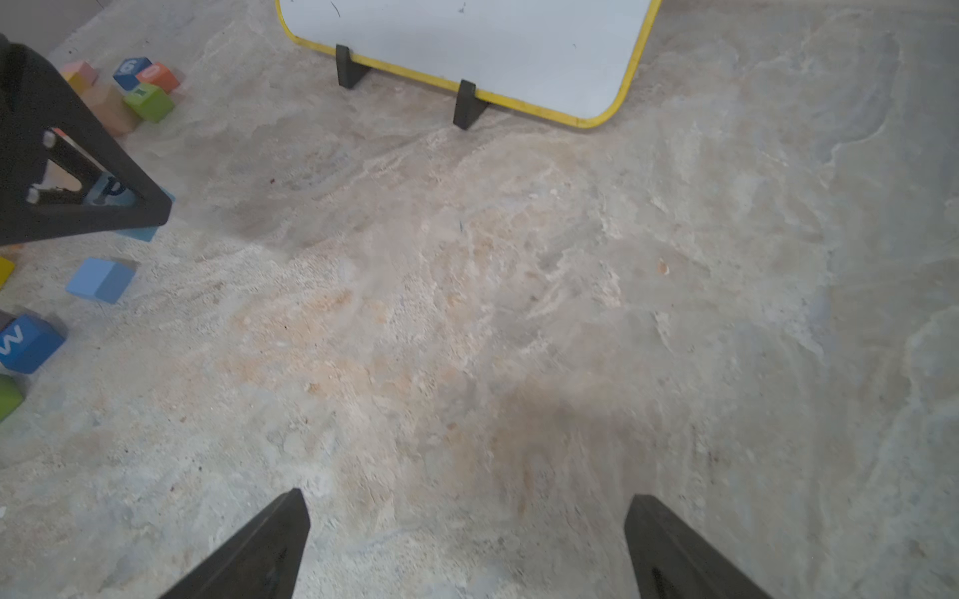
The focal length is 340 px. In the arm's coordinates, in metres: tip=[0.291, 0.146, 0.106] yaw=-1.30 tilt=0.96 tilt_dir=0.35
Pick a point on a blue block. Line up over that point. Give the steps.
Blue block: at (101, 279)
Going straight down, the gripper lands at: (487, 510)
Gap right in the image: about -0.295 m
Gap up in the image: about 0.146 m
Image right, in the arm's axes = (cos(yaw), sin(yaw)) = (cos(-1.30), sin(-1.30)) = (0.267, -0.964)
Image up, in the arm's axes = (-sin(yaw), cos(yaw)) = (0.964, 0.267)
Move = gap right * image right + gap up * image up = -0.295 * (0.267, -0.964) + 0.146 * (0.964, 0.267) = (0.062, 0.323) m
New position = tip + move = (0.291, 0.146) + (0.062, 0.323) = (0.353, 0.469) m
Length of the move = sqrt(0.062^2 + 0.323^2) = 0.329 m
Lined up before the move (within 0.02 m)? 0.329 >= 0.02, so no
